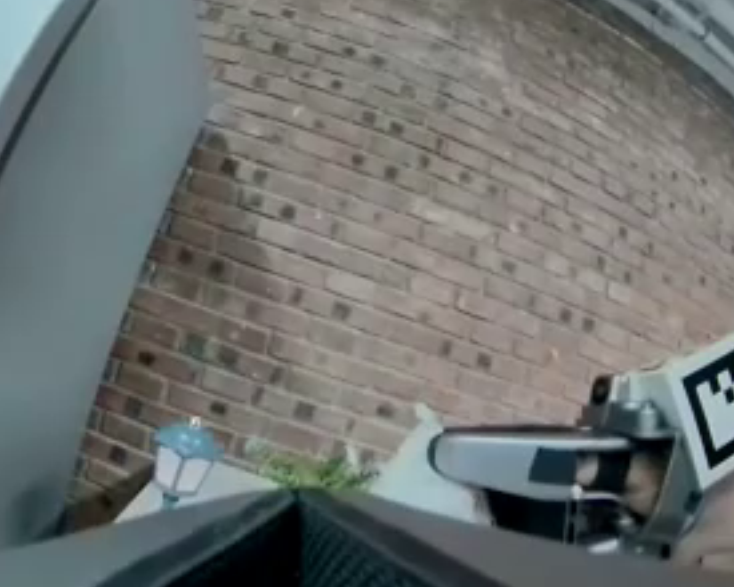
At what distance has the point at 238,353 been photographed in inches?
32.44

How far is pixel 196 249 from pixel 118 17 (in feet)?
1.74

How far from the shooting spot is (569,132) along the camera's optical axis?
3.596 ft

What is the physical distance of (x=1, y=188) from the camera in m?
0.27

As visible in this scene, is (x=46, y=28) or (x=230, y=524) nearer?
(x=230, y=524)

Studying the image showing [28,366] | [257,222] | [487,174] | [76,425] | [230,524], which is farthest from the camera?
[487,174]

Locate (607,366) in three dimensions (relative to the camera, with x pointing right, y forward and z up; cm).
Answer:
(65.6, 104.5, -19.4)

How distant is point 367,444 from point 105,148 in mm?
764

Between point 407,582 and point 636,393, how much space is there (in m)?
0.23

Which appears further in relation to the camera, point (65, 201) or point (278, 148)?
point (278, 148)

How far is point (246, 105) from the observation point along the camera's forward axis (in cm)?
88.2

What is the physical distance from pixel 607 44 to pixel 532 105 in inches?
20.02

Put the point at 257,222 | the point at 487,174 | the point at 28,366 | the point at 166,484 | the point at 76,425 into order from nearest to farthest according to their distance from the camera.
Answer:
the point at 166,484, the point at 28,366, the point at 76,425, the point at 257,222, the point at 487,174

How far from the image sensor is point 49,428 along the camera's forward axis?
0.51m

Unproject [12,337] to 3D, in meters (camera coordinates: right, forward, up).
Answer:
(-0.408, 0.357, -0.052)

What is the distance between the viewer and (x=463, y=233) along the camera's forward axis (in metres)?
0.97

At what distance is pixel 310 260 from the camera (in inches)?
34.66

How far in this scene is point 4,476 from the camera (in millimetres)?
392

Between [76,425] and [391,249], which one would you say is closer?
[76,425]

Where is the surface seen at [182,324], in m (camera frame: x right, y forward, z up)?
(-0.391, 0.800, -0.067)

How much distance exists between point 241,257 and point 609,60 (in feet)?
4.44

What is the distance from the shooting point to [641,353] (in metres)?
1.08

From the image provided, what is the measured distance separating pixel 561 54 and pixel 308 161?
902mm
